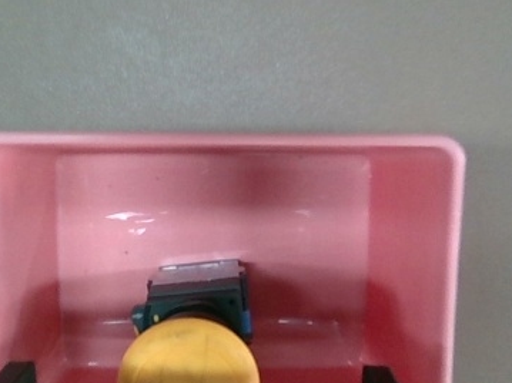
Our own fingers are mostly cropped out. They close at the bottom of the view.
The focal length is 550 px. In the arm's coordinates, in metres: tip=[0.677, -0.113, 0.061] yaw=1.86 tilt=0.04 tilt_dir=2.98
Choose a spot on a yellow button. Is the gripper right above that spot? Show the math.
Yellow button: pixel (190, 382)
Spot straight below the gripper: (203, 379)
Offset right in the image ≈ -0.003 m
Offset up in the image ≈ 0.007 m
Image right, in the arm's axes = (cos(yaw), sin(yaw)) = (cos(1.86), sin(1.86)) = (-0.285, 0.958)
Image up, in the arm's axes = (-sin(yaw), cos(yaw)) = (-0.958, -0.285)
Move = offset right · image right + offset up · image up = -0.003 · (-0.285, 0.958) + 0.007 · (-0.958, -0.285) = (-0.006, -0.005) m
New position = tip + move = (0.677, -0.113) + (-0.006, -0.005) = (0.671, -0.118) m
Length of the move = √((-0.006)² + (-0.005)²) = 0.008 m
Lined up (within 0.02 m)? 0.008 < 0.02, so yes
